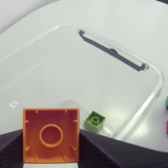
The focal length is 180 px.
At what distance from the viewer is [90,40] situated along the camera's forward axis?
0.895 feet

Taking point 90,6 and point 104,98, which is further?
point 90,6

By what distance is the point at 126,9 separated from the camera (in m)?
0.699

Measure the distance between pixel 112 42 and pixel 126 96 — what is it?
0.189 meters

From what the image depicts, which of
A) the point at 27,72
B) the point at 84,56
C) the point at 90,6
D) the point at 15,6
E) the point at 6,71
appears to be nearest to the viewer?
the point at 6,71

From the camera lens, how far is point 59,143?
9.2 cm

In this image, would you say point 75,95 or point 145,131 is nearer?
point 145,131

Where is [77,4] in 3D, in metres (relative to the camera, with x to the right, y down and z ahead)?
(-0.017, -0.339, 0.710)

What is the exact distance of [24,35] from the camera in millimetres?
561

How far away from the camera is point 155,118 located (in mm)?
374

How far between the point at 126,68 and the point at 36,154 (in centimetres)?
19.6

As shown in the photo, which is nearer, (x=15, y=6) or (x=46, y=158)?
(x=46, y=158)

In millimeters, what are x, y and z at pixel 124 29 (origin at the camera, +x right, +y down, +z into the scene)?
(148, -190, 596)

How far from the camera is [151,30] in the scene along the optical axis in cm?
60.4

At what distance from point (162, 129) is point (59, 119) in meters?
0.330

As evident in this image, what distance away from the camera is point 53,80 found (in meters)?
0.435

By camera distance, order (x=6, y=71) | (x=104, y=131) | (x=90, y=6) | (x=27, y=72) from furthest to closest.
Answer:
1. (x=90, y=6)
2. (x=104, y=131)
3. (x=27, y=72)
4. (x=6, y=71)

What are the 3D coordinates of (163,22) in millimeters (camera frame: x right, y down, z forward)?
(333, -244, 649)

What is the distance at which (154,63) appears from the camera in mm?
489

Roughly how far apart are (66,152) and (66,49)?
0.232 m

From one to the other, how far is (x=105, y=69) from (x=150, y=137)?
18.2 cm

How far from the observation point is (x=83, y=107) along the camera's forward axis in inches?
15.25

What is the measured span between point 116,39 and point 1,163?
1.780ft
